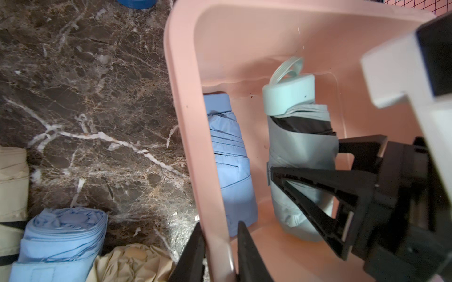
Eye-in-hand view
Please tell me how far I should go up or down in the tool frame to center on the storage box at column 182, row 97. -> 0.071 meters up
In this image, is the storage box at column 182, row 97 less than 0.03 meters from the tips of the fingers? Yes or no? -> No
